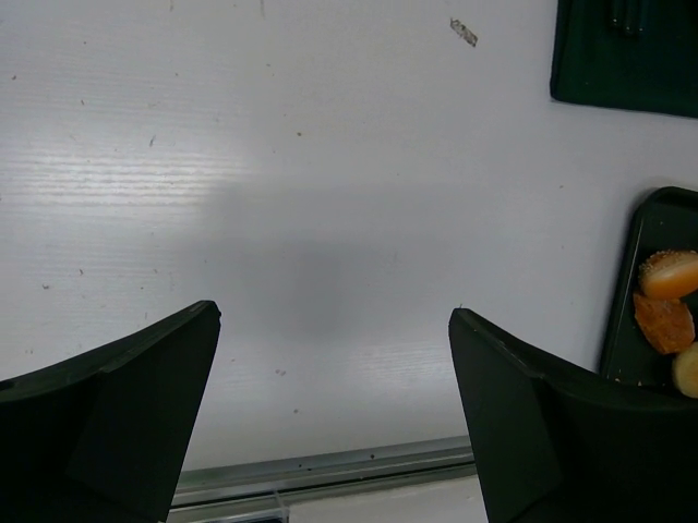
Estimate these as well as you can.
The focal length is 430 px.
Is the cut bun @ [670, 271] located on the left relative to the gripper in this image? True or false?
False
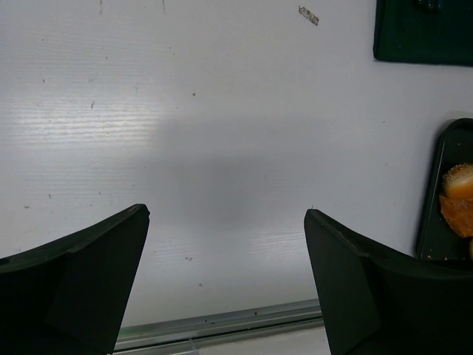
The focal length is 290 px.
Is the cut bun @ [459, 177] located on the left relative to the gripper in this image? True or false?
False
